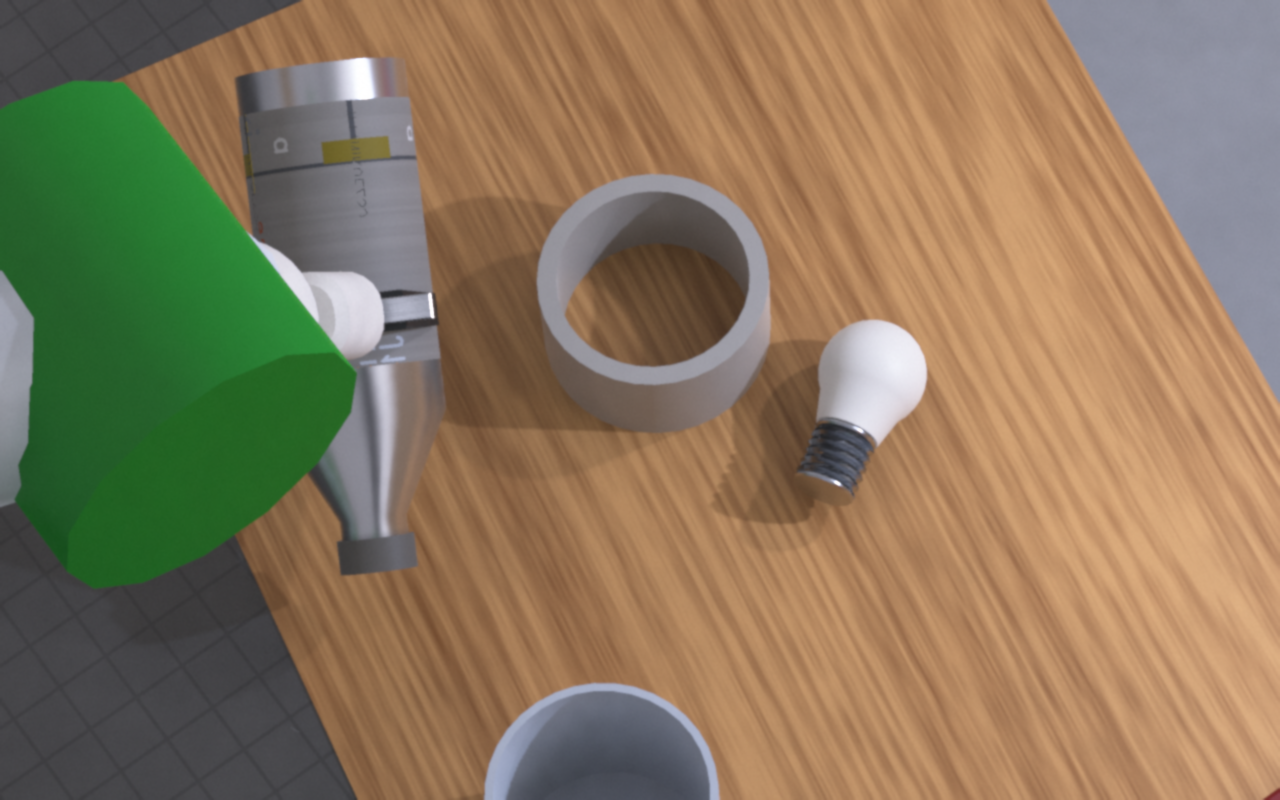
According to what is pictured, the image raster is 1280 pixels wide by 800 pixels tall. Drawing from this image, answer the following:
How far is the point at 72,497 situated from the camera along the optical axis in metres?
1.346

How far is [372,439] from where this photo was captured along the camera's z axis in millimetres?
1667

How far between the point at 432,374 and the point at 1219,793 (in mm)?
341

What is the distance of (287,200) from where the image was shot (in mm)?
1665

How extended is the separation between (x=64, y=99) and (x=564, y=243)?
38.7cm

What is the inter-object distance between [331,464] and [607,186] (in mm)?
168

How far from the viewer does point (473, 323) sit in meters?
1.780

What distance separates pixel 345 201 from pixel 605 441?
164 millimetres

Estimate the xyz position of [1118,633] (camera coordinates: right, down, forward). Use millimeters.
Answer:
(186, 91, 1717)

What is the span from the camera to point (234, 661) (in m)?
1.727

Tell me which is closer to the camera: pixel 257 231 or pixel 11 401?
pixel 11 401

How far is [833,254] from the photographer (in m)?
1.786

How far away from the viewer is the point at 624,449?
1.755 meters

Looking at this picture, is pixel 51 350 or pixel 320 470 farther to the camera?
pixel 320 470

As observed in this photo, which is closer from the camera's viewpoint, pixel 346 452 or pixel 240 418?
pixel 240 418

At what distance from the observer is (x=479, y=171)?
5.928 feet

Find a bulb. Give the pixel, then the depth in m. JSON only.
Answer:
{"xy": [858, 405], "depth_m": 1.720}

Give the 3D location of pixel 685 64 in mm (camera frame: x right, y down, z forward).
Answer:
(19, -138, 1823)
